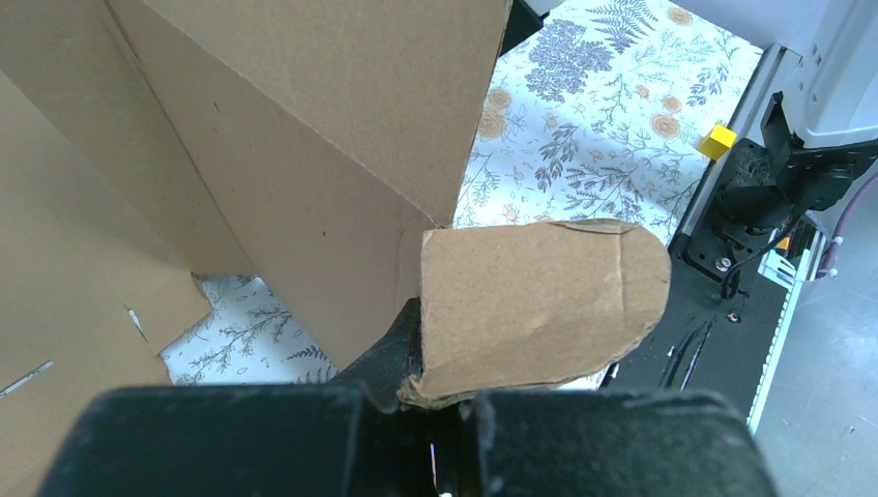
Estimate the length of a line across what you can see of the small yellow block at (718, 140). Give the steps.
True size ≈ 3.6 cm
Endpoints: (707, 155), (728, 129)
Size in the image = √((728 − 707)² + (155 − 129)²) = 33 px
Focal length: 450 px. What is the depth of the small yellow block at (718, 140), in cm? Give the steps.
Depth = focal length × true size ÷ size in the image = 450 × 3.6 ÷ 33 = 49.1 cm
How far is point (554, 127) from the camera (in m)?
0.508
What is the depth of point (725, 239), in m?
0.454
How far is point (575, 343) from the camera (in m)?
0.084
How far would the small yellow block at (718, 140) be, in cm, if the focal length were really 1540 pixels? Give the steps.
Depth = focal length × true size ÷ size in the image = 1540 × 3.6 ÷ 33 = 168.0 cm
